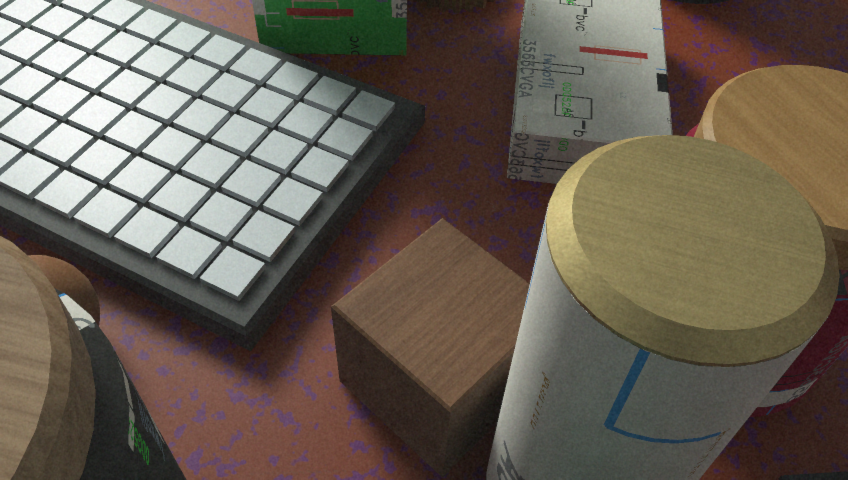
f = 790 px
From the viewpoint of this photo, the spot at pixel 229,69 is 34.3cm away.
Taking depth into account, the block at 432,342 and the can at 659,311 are 10.3cm apart.
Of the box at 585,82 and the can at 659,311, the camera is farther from the box.
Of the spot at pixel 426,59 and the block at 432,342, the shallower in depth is the block at 432,342.
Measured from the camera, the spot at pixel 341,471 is 25.1cm away.
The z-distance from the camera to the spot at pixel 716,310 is 13.1cm.
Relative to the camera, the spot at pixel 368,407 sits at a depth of 26.3cm.
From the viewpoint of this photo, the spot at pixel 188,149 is 31.2cm away.
